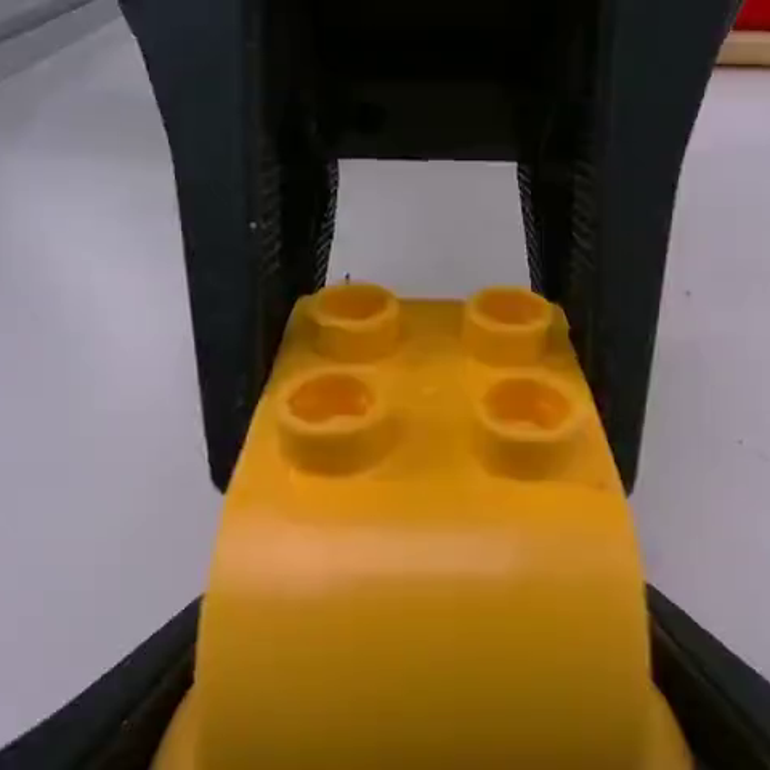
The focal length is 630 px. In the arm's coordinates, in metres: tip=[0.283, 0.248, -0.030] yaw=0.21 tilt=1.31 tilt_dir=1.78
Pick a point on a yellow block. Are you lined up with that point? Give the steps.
Yellow block: pixel (422, 602)
Spot straight below the gripper: (434, 623)
Error right in the picture ≈ -0.001 m
Error up in the picture ≈ -0.024 m, ignoring height (the point only appears above the landing spot because of the viewpoint)
Picture right, in the arm's axes = (cos(yaw), sin(yaw)) = (cos(0.21), sin(0.21)) = (0.978, 0.208)
Picture up, in the arm's axes = (-sin(yaw), cos(yaw)) = (-0.208, 0.978)
Move = error right × picture right + error up × picture up = -0.001 × (0.978, 0.208) + (-0.024) × (-0.208, 0.978) = (0.004, -0.024) m
Goal = tip + move = (0.283, 0.248) + (0.004, -0.024) = (0.287, 0.224) m
Length of the move = √(0.004² + (-0.024)²) = 0.024 m
Lined up (within 0.02 m)? 0.024 ≥ 0.02, so no
